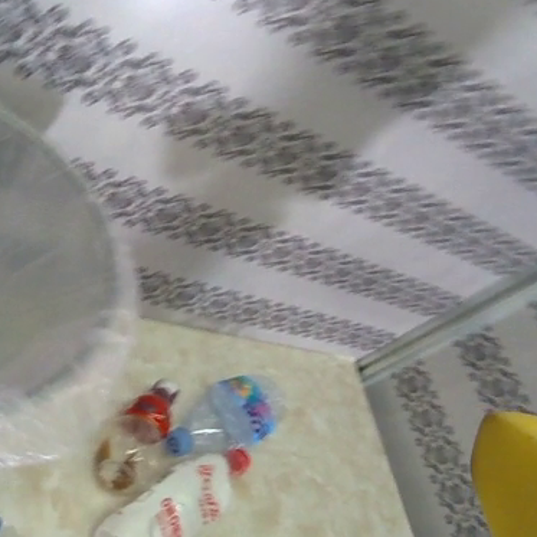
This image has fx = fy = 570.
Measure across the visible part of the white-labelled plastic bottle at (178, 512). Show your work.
Physical span ≈ 6.9 cm
Endpoints: (157, 485), (194, 534)
Span in the image = √((194 - 157)² + (534 - 485)²) = 61 px
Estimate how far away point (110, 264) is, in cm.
43.0
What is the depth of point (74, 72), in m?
0.460
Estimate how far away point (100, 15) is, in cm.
42.3
